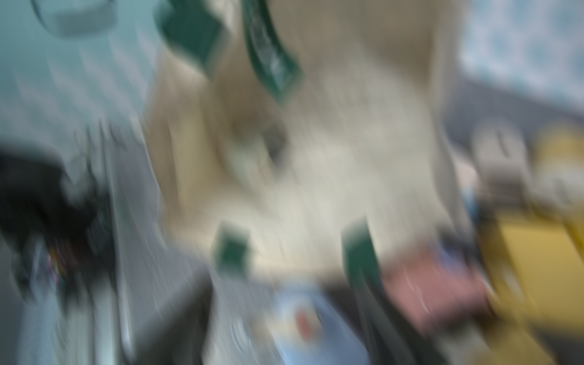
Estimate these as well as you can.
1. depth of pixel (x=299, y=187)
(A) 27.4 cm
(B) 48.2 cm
(A)
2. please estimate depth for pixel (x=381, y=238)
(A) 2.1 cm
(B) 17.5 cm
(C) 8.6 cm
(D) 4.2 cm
(B)
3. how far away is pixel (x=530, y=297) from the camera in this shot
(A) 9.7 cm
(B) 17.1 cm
(B)
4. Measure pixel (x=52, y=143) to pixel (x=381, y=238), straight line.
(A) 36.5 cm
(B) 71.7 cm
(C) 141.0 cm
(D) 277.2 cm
(B)
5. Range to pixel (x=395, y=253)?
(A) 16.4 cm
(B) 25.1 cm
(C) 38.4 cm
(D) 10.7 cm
(A)
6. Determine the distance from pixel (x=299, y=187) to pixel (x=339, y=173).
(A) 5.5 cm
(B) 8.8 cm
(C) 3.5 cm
(A)
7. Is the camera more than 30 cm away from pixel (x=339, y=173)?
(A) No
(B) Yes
(A)
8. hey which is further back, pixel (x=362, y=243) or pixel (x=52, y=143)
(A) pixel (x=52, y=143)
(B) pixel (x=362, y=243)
(A)
